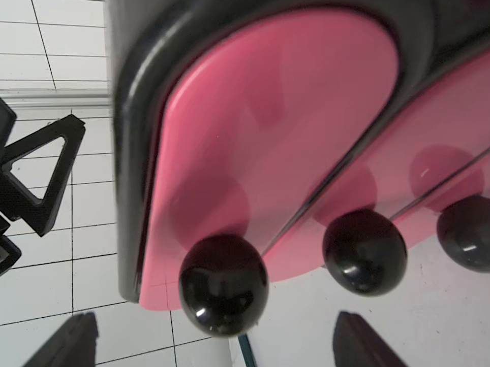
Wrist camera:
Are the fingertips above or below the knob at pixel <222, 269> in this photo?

below

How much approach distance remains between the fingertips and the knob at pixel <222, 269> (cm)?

0.8

